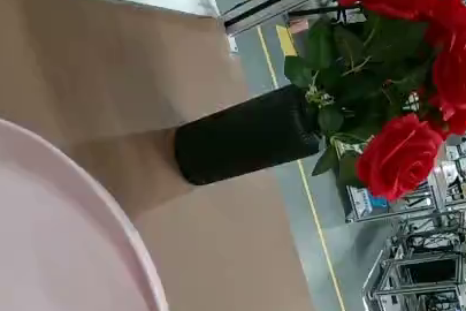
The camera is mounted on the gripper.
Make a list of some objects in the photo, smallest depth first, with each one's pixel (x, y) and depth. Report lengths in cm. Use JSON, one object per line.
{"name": "red rose", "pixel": [404, 152], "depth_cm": 46.6}
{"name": "black vase", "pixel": [276, 127], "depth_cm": 54.9}

